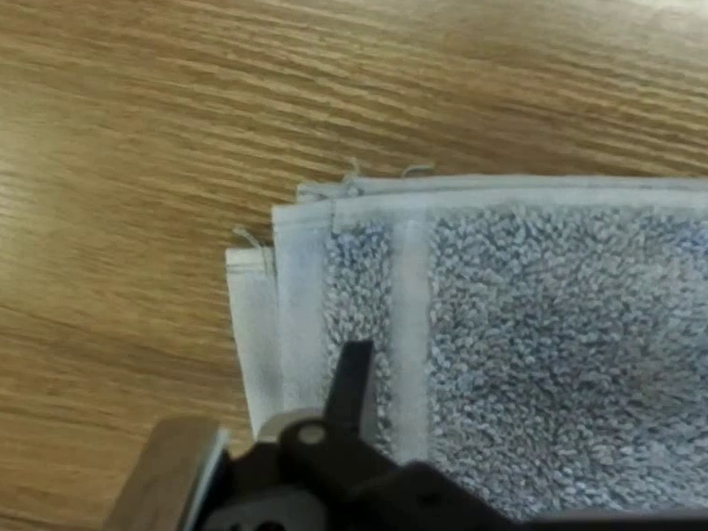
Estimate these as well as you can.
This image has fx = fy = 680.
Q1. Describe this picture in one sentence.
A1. A folded grayish terry towel with pale edges lies on a brown wood-grained surface, with part of a dark gripper in view at the bottom.

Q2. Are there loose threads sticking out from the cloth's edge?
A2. Yes, a few loose threads.

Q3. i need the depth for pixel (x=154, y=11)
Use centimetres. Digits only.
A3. 18.6

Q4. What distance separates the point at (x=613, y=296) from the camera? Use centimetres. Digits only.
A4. 17.2

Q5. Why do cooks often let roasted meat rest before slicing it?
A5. Resting helps the meat keep more of its juices when it is cut.

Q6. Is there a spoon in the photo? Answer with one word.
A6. No

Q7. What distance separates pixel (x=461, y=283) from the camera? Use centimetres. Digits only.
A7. 17.8

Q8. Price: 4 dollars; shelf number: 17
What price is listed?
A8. The listed price is 4 dollars.

